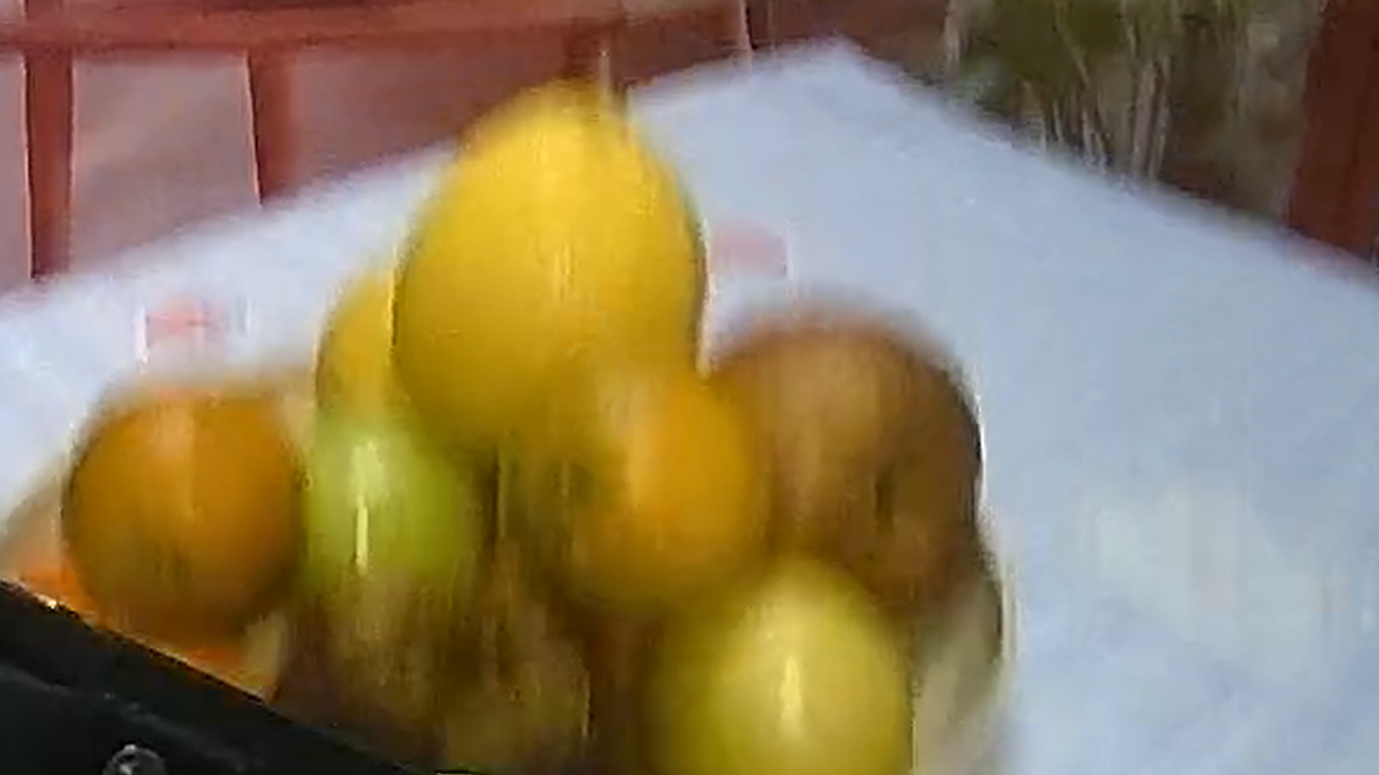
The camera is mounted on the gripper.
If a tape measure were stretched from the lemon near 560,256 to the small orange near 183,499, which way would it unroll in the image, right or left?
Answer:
left
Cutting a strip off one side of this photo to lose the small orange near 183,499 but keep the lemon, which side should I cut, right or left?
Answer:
left
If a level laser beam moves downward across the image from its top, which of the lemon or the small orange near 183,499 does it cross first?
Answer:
the lemon
